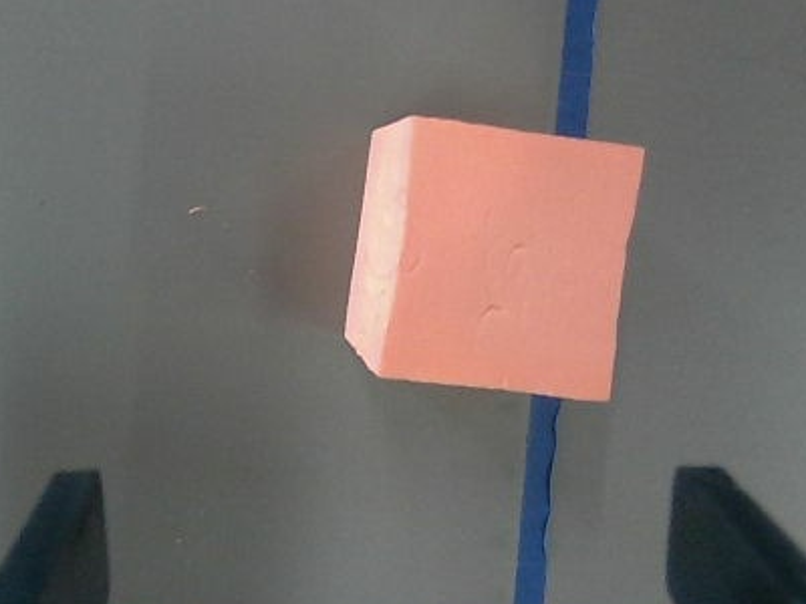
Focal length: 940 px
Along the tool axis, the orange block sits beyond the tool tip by 7.4 cm.
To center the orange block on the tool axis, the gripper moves 2.9 cm right and 3.3 cm up.
